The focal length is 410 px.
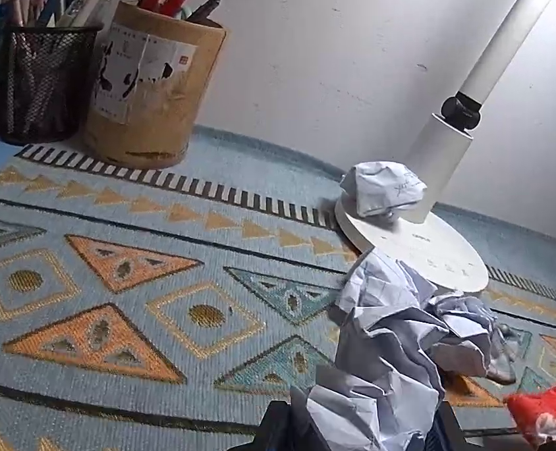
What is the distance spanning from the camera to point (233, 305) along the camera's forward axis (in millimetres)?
217

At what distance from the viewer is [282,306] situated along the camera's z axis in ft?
0.76

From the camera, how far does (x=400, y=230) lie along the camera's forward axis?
0.34m

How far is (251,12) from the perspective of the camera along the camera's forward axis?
0.34m

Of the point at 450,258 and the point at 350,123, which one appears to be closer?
the point at 450,258

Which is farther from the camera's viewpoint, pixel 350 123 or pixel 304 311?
pixel 350 123

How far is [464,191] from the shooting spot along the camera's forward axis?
1.479 feet

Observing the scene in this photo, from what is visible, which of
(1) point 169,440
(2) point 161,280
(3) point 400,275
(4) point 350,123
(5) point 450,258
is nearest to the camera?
(1) point 169,440

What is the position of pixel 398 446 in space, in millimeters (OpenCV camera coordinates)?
(28, 53, 84)

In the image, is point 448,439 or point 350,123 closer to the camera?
point 448,439

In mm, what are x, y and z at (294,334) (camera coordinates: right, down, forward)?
(8, 58, 213)

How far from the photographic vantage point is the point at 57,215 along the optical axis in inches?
9.01

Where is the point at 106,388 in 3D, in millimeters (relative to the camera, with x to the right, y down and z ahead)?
(-74, 62, 147)

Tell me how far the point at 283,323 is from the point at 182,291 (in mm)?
58

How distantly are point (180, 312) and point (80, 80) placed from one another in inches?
9.24

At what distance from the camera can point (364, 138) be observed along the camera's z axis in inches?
16.21

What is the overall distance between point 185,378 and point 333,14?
33.2cm

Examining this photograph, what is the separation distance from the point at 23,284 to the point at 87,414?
8.1 centimetres

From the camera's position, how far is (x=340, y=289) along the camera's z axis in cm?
26.6

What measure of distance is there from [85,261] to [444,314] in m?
0.21

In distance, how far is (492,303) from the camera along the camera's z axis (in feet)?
1.10

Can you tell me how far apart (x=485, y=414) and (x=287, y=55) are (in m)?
0.34

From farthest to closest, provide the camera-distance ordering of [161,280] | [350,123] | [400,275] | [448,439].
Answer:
[350,123]
[400,275]
[161,280]
[448,439]
